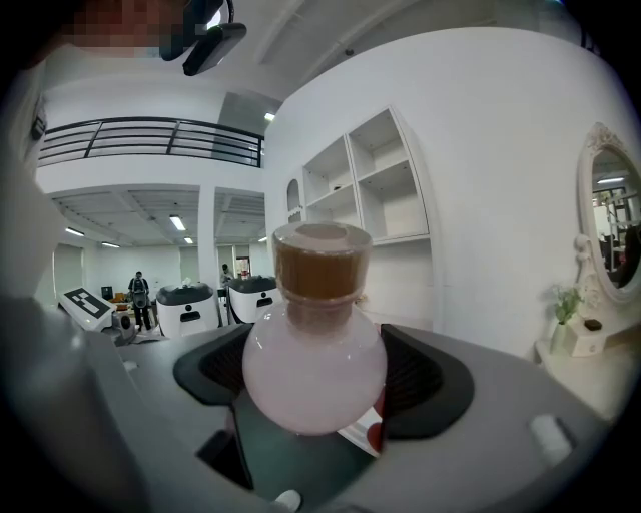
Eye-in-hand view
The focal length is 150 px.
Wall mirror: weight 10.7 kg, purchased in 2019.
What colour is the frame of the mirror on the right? White
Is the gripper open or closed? Open, with its jaws apart
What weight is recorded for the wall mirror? 10.7 kg
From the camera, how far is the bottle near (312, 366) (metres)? 0.062m.
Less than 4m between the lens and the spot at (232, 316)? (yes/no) Yes.
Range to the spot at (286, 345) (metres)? 0.067m.
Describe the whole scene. A fisheye view shows a small round container with a brown top close to the camera, between two black gripper pads. Behind it is a bright white room with built-in shelves, an ornate mirror and a small vase of greenery on the right. On the left, a person stands in the background near some white machines, below a balcony with a dark railing.
